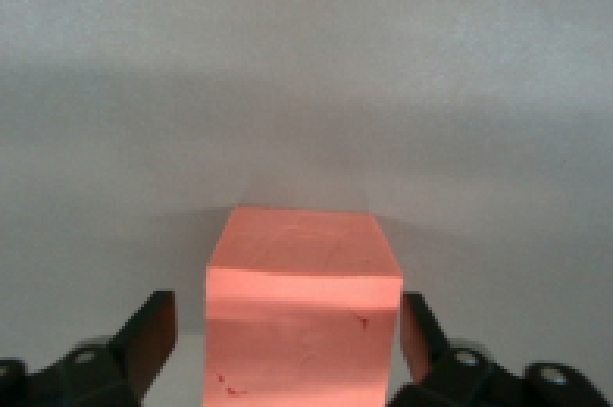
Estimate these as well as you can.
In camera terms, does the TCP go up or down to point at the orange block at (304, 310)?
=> Needs to go up.
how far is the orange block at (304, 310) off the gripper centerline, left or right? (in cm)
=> Should be 0.8 cm to the right.
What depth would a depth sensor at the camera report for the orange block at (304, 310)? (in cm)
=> Roughly 12.2 cm from the viewpoint.
